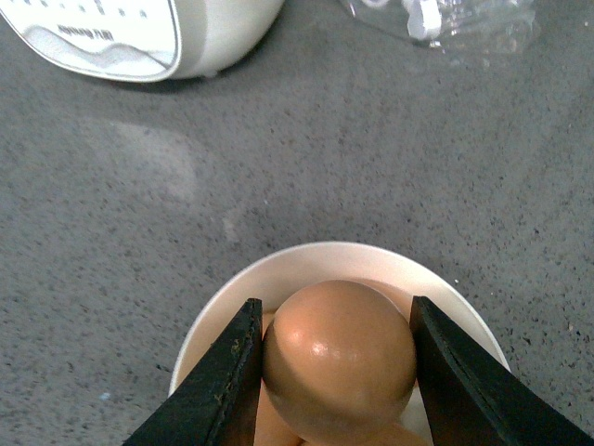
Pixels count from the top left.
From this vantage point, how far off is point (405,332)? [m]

0.092 meters

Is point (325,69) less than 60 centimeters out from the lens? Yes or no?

Yes

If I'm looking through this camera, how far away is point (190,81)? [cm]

31.7 centimeters

